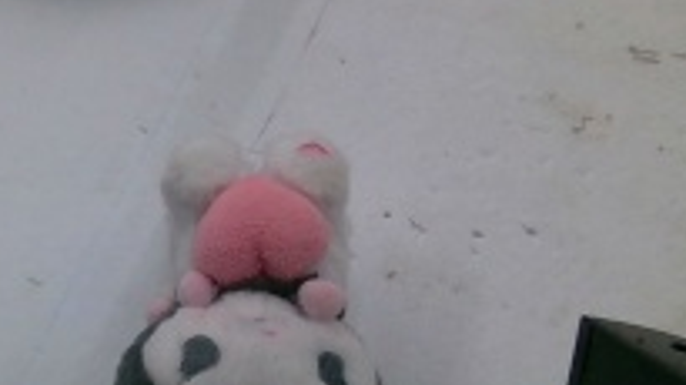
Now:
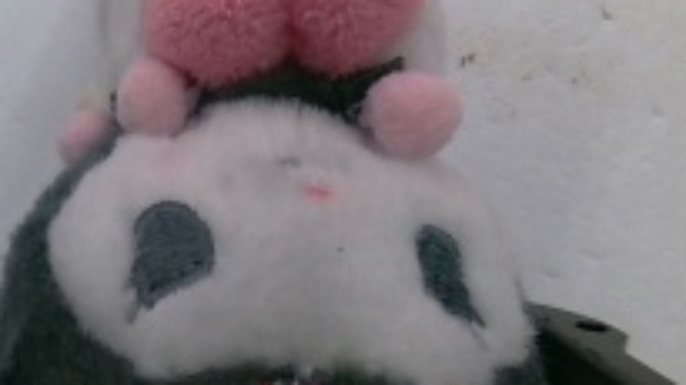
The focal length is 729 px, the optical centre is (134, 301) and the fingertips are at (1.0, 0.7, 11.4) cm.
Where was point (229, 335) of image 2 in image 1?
out of view
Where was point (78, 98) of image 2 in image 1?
[157, 291]
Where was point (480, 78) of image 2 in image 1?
[399, 286]
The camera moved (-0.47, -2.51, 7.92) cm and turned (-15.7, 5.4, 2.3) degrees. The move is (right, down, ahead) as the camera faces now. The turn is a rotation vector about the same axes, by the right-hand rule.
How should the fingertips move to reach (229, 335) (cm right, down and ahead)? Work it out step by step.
In image 1: out of view, so can't triangulate
Depth by eye: about 6.3 cm
Right of the camera = (x - centre x) * depth / focal length = (229 - 134) * 6.3 / 729 = 0.8 cm
Down from the camera = (y - centre y) * depth / focal length = (335 - 301) * 6.3 / 729 = 0.3 cm
From the fingertips = (right, down, depth) - fingertips = (0.8, 0.3, 6.3) - (1.0, 0.7, 11.4) = (-0.2, -0.4, -5.1) cm
Would closing now pinch that exact spot? no
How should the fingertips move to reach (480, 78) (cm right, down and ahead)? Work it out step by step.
In image 1: (399, 286)
Lens distortion: small
Corrected for the turn = (399, 286) rotated by (15.7, -5.4, -2.3) degrees = (329, 74)
Disparity in x = 329 - 480 = -151 px
Pixels from centre = 329 - 134 = 195 px
Depth = (focal length * move right - pixels from centre * move ahead) / disparity = (729 * (-0.47) - 195 * 7.92) / (-151) = (-342.63 - 1544.4) / (-151) = -1887.03 / (-151) = 12.5 cm
Right of the camera = (x - centre x) * depth / focal length = (480 - 134) * 12.5 / 729 = 5.9 cm
Down from the camera = (y - centre y) * depth / focal length = (78 - 301) * 12.5 / 729 = -3.8 cm
From the fingertips = (right, down, depth) - fingertips = (5.9, -3.8, 12.5) - (1.0, 0.7, 11.4) = (4.9, -4.5, 1.1) cm
Would closing now pinch that exact spot? no
